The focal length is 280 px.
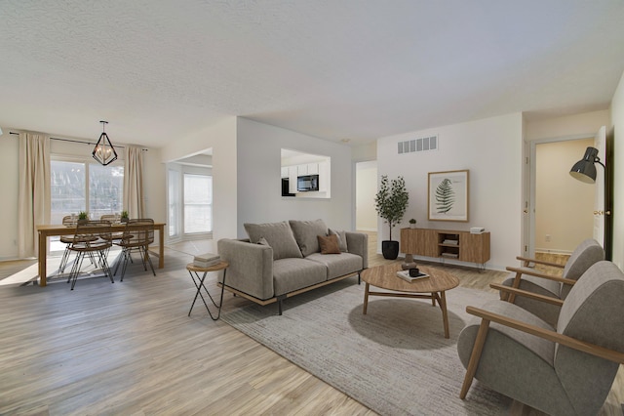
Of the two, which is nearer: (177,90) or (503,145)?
(177,90)

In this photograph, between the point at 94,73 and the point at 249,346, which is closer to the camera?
the point at 249,346

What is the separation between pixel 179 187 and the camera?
27.1 ft

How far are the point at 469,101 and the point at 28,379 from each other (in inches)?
210

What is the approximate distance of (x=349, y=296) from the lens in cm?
347

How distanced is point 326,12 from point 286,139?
135 inches

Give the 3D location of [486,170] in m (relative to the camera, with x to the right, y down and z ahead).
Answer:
(3.03, -0.65, 4.89)

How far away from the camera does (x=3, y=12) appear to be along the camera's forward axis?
81.9 inches

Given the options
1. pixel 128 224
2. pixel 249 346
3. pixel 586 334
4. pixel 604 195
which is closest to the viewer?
pixel 586 334

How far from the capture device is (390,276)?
2.81 m

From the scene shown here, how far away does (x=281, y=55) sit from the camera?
2.72m

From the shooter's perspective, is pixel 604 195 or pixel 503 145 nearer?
pixel 604 195

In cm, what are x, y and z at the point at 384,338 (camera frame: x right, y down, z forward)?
(62, 112, 241)

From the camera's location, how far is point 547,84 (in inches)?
134

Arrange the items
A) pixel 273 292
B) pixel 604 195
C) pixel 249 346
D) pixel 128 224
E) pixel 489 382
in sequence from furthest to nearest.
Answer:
pixel 128 224 → pixel 604 195 → pixel 273 292 → pixel 249 346 → pixel 489 382

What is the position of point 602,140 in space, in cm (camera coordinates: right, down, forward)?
(370, -86, 358)

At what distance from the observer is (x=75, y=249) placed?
4.11m

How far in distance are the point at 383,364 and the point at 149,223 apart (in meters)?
4.49

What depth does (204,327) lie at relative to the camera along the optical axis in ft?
8.69

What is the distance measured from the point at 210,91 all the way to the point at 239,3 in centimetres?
181

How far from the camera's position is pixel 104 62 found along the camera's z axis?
2863mm

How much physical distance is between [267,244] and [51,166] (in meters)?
5.96

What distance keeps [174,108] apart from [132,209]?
12.6ft
